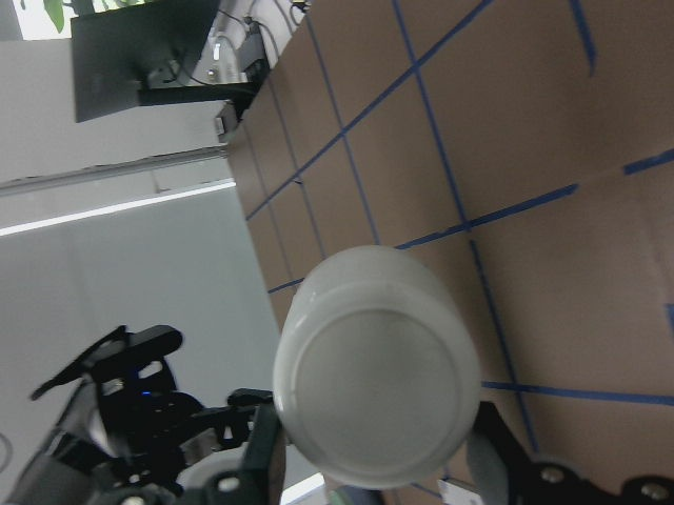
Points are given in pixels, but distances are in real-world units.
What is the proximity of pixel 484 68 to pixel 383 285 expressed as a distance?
0.539 m

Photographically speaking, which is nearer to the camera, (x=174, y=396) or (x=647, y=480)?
(x=647, y=480)

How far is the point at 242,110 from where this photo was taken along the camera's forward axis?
4.450 feet

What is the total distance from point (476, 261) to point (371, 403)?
1.925ft

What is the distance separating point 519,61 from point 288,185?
0.730 metres

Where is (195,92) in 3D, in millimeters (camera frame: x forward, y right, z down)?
(1322, -388, -434)

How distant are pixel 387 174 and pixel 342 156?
14.4 cm

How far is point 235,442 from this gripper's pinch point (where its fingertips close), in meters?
0.276

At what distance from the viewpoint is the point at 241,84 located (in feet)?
4.357

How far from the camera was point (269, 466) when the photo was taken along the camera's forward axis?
12.2 cm

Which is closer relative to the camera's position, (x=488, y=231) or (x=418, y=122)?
(x=488, y=231)

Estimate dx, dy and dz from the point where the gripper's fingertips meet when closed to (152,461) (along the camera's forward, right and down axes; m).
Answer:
(0.211, -0.154, 0.101)

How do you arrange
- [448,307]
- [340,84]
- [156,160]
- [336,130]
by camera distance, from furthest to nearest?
[156,160] → [336,130] → [340,84] → [448,307]

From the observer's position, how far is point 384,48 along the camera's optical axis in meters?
0.751

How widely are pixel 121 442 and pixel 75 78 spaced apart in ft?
3.724

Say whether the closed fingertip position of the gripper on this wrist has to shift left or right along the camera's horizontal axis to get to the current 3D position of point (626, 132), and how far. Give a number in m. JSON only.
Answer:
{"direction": "right", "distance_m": 0.265}

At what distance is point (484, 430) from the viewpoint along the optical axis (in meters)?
0.137

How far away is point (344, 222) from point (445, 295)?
0.849 metres

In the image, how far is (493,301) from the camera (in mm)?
691

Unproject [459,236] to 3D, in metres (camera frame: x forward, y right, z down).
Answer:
(0.713, 0.175, -0.024)

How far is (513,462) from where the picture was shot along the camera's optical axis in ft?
0.386

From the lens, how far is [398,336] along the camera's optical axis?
142mm

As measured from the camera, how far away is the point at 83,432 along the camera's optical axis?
0.427 meters

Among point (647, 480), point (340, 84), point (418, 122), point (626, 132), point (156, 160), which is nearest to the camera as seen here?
point (647, 480)

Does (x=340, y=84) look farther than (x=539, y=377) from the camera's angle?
Yes

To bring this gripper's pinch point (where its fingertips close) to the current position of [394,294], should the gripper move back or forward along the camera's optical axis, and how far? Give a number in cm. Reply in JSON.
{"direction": "back", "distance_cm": 2.0}

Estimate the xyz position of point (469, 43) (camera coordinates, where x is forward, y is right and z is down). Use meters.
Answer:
(0.609, 0.162, -0.260)
